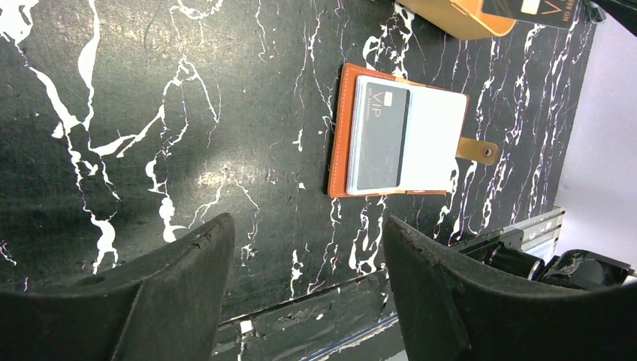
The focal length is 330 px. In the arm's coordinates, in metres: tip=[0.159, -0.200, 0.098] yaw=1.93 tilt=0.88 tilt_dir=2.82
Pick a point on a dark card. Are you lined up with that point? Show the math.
Dark card: at (385, 105)
Going straight down, the gripper lands at: (231, 186)
Offset right in the image ≈ 0.129 m
Offset up in the image ≈ 0.052 m
Image right, in the arm's axes = (cos(yaw), sin(yaw)) = (cos(1.93), sin(1.93)) = (-0.352, 0.936)
Image up, in the arm's axes = (-sin(yaw), cos(yaw)) = (-0.936, -0.352)
Move = offset right × image right + offset up × image up = 0.129 × (-0.352, 0.936) + 0.052 × (-0.936, -0.352) = (-0.094, 0.102) m
Goal = tip + move = (0.159, -0.200) + (-0.094, 0.102) = (0.065, -0.098) m
Length of the move = √((-0.094)² + 0.102²) = 0.139 m
Lined up (within 0.02 m)? 0.139 ≥ 0.02, so no
